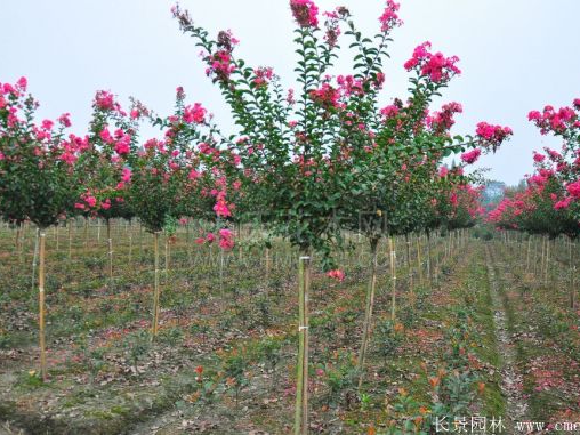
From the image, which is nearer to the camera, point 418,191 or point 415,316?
point 418,191

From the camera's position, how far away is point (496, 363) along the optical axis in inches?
393

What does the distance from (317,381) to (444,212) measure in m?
12.4

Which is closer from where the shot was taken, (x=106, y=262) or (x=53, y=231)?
(x=106, y=262)

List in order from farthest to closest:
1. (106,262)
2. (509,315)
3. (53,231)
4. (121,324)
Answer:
(53,231) → (106,262) → (509,315) → (121,324)

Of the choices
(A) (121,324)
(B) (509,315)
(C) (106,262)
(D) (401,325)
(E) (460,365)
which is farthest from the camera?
(C) (106,262)

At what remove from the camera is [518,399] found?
26.7ft

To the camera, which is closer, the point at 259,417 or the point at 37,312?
the point at 259,417

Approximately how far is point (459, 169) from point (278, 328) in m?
8.20

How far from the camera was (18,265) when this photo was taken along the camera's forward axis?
2044 centimetres

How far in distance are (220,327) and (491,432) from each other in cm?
766

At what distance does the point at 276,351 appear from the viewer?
9.76 meters

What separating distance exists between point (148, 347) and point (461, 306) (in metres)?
10.5

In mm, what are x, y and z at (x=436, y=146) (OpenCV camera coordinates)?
(1693, -816, 4863)

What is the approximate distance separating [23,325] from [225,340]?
5808 millimetres

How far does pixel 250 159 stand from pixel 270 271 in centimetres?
1663

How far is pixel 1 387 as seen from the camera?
8.34 meters

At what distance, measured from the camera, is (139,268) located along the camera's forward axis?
21.4 m

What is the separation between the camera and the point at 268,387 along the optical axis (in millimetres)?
8379

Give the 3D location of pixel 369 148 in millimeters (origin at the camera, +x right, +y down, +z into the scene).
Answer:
(1115, -962, 5938)

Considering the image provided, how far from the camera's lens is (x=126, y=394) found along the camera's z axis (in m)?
8.12

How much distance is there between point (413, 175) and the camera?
24.4 feet

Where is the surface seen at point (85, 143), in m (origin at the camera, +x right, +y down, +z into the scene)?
(-5.37, -1.95, 11.27)
